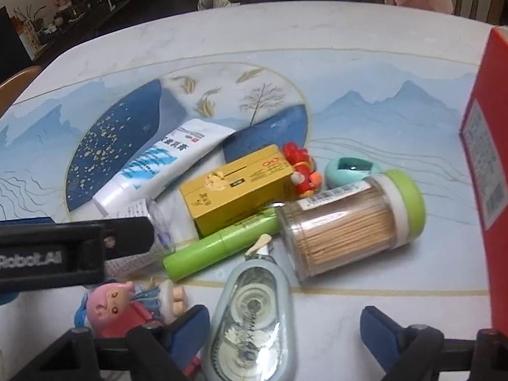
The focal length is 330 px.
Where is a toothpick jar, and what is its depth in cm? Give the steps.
Location: (350, 226)
Edges: (285, 244), (422, 195)
Size in the image = sqrt((422 - 285)^2 + (244 - 195)^2) = 145 px
Physical size: about 8.3 cm
Depth = focal length * physical size / size in the image = 330 * 8.3 / 145 = 18.9 cm
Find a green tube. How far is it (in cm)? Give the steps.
Location: (219, 248)
Edges: (215, 232), (228, 258)
Size in the image = sqrt((228 - 215)^2 + (258 - 232)^2) = 29 px
Physical size: about 1.8 cm
Depth = focal length * physical size / size in the image = 330 * 1.8 / 29 = 20.5 cm
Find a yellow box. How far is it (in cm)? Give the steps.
Location: (241, 191)
Edges: (188, 212), (292, 167)
Size in the image = sqrt((292 - 188)^2 + (212 - 167)^2) = 113 px
Physical size: about 7.2 cm
Depth = focal length * physical size / size in the image = 330 * 7.2 / 113 = 21.0 cm
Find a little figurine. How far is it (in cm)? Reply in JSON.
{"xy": [128, 304], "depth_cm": 17.1}
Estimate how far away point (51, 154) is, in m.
0.300
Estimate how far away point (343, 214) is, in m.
0.174
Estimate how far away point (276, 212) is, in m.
0.190
